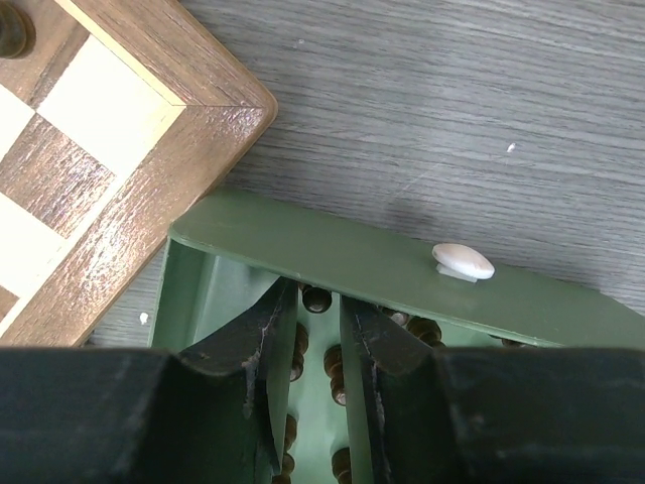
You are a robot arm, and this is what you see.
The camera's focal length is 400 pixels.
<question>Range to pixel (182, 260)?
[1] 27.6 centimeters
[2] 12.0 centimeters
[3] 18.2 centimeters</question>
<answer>2</answer>
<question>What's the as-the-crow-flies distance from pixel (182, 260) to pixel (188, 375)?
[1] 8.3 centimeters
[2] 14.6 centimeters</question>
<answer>1</answer>
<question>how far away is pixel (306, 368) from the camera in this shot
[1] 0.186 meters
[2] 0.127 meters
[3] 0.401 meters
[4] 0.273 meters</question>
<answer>1</answer>
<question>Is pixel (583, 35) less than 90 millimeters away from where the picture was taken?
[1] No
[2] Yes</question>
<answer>1</answer>
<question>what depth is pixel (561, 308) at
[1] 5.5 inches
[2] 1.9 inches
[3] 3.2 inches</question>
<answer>1</answer>
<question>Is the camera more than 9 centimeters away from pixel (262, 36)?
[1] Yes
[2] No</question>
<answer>1</answer>
